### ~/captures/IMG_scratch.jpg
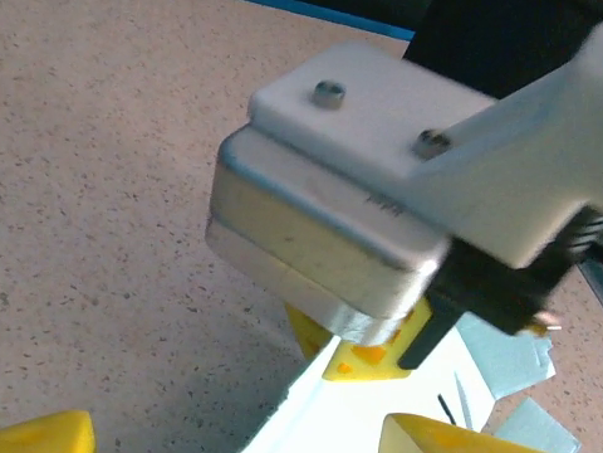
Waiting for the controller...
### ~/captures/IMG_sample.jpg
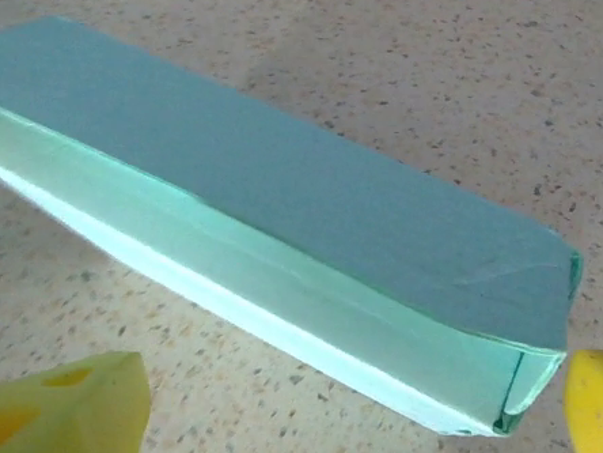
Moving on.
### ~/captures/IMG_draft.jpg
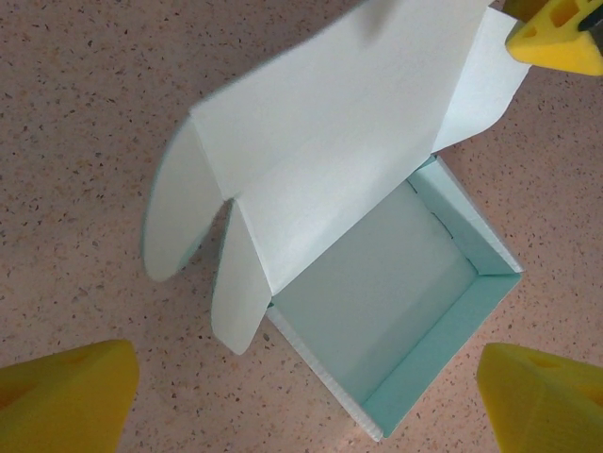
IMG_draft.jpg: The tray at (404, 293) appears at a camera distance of 10.6 inches.
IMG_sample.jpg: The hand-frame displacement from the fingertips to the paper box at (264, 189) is 0.7 inches left, 0.8 inches up and 1.3 inches forward.
